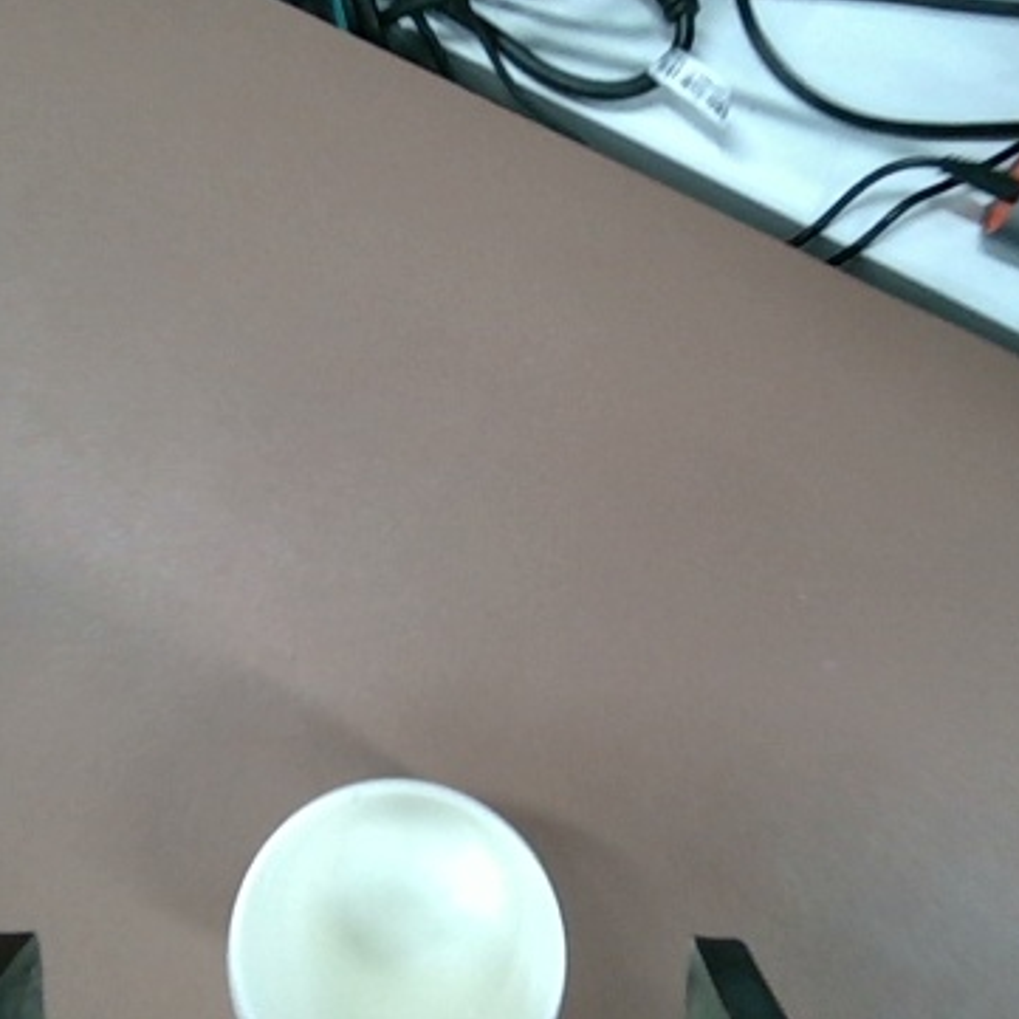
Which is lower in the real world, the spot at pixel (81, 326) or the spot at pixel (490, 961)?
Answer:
The spot at pixel (81, 326).
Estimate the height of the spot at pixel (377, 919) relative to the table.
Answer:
6.5 cm.
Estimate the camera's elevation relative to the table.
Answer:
33.7 cm.
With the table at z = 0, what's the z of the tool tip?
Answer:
16.8 cm.
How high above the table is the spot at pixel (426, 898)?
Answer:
6.5 cm.
